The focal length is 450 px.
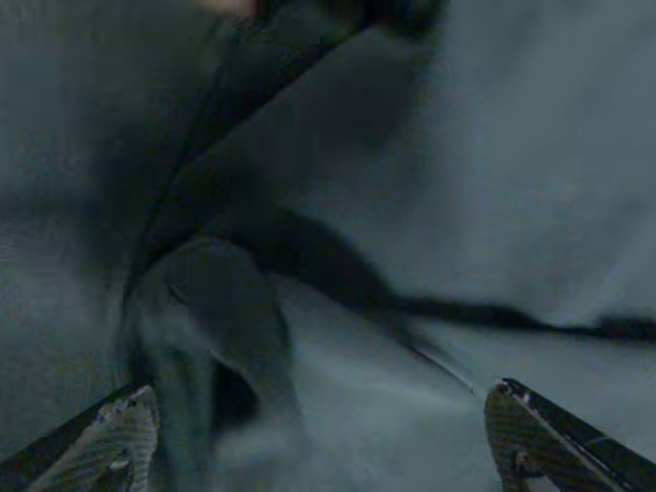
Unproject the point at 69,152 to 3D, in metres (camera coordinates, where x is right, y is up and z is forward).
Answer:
(-0.089, 0.032, 0.150)

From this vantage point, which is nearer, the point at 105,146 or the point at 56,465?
the point at 56,465

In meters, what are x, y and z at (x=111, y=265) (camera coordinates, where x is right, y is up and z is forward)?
(-0.078, -0.007, 0.159)

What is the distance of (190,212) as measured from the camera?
0.166 m

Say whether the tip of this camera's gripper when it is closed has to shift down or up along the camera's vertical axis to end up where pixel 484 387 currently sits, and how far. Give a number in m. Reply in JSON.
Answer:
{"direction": "down", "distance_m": 0.032}

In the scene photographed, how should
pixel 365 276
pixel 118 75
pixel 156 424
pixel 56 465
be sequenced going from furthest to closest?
1. pixel 365 276
2. pixel 118 75
3. pixel 156 424
4. pixel 56 465

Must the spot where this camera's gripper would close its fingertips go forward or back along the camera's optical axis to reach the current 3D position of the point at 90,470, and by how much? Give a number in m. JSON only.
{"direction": "back", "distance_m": 0.025}

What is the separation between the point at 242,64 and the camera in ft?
0.539

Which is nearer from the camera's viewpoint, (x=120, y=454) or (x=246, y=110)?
(x=120, y=454)

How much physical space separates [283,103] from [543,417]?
0.452 ft

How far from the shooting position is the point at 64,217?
0.501 feet

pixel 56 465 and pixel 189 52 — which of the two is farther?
pixel 189 52

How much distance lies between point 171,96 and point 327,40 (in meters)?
0.064

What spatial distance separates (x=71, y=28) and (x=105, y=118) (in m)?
0.029

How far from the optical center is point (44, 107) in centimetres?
14.4

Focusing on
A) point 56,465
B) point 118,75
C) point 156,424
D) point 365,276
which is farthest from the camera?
point 365,276

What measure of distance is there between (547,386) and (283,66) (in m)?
0.188

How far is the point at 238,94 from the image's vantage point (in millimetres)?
166

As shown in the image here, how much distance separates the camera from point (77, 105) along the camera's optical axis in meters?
0.149

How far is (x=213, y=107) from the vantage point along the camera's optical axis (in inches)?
6.46

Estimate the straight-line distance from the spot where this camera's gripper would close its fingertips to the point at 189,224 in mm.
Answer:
97

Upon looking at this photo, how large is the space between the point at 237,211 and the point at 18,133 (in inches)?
2.98

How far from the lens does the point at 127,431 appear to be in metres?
0.083

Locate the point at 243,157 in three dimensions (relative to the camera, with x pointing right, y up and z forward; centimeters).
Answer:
(-3.2, 3.4, 16.9)

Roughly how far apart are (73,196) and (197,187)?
0.042 m

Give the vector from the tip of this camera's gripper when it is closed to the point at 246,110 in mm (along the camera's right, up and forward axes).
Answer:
(-29, 85, 73)

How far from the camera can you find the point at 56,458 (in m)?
0.062
